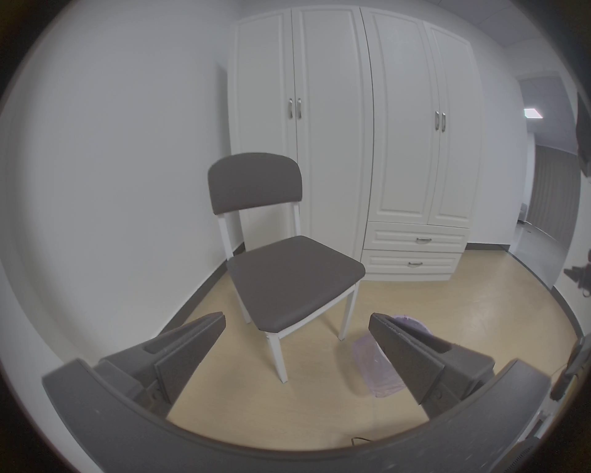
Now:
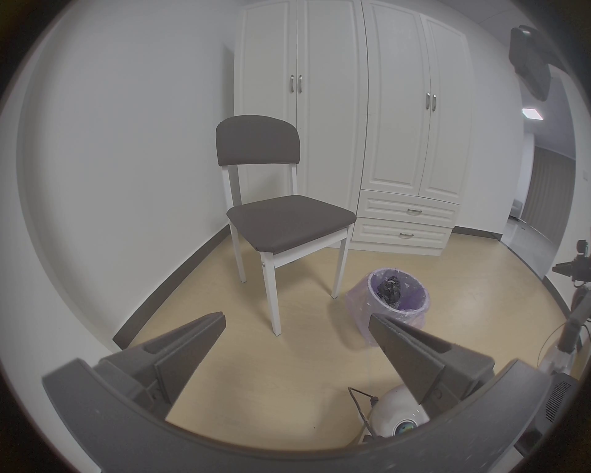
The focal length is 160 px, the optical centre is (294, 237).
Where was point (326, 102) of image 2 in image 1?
[329, 128]
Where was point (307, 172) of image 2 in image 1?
[310, 206]
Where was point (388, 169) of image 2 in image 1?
[396, 198]
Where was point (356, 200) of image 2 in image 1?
[363, 233]
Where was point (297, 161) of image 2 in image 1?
[300, 199]
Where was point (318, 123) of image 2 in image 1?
[321, 153]
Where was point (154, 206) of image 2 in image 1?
[151, 249]
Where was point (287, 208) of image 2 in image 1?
[290, 261]
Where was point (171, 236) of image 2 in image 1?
[172, 277]
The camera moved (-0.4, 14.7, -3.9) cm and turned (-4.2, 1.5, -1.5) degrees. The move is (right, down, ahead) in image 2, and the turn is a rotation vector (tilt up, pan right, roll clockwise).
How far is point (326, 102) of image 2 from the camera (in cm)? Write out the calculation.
Same point in image 1: (329, 128)
Lens distortion: too large to triangulate
Depth by eye ≈ 71.0 cm
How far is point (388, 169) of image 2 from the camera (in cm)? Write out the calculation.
Same point in image 1: (396, 198)
Lens distortion: too large to triangulate
Depth by eye ≈ 82.7 cm
